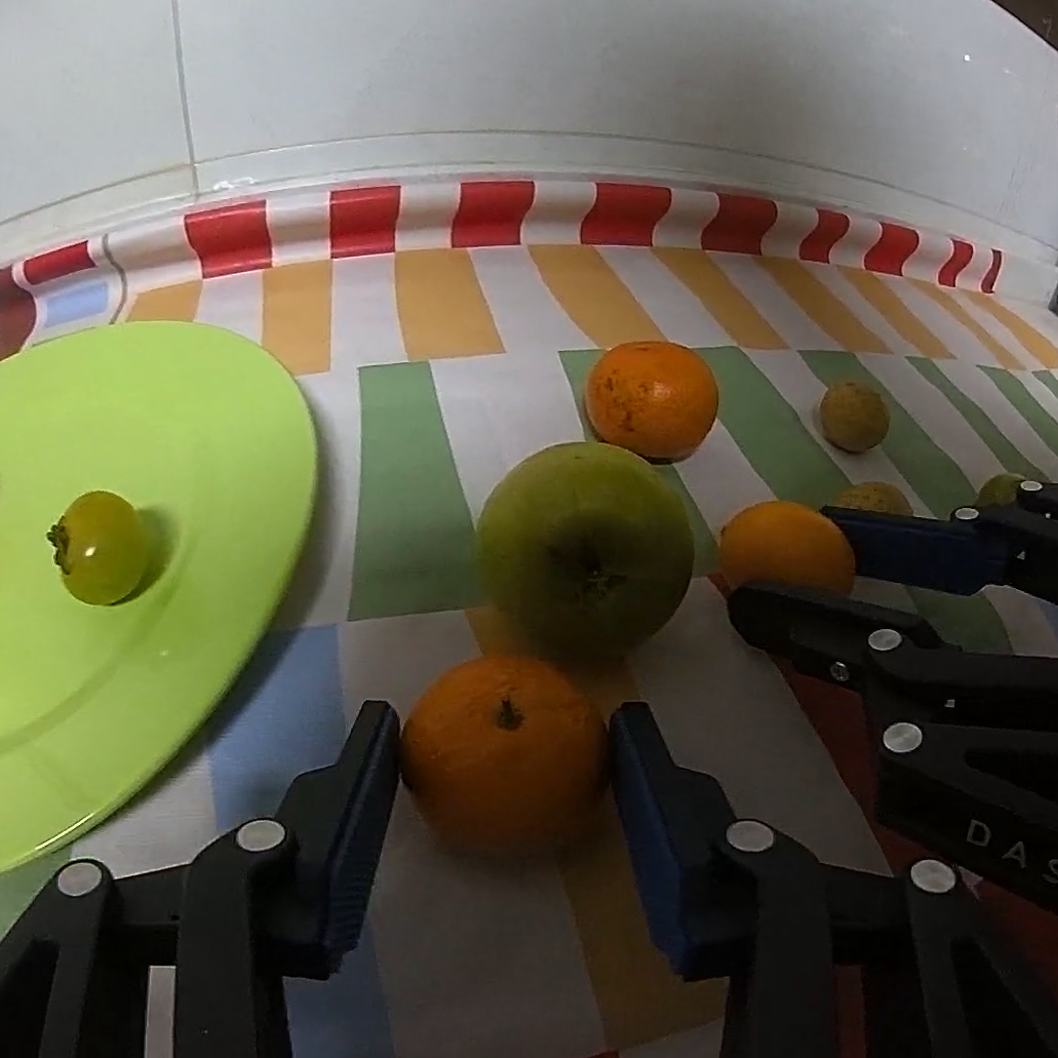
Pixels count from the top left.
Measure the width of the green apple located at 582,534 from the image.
4.7 centimetres or so.

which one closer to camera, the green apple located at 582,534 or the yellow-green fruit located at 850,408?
The closer one is the green apple.

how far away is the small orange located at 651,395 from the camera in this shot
The camera is 17.9 centimetres from the small orange located at 651,395.

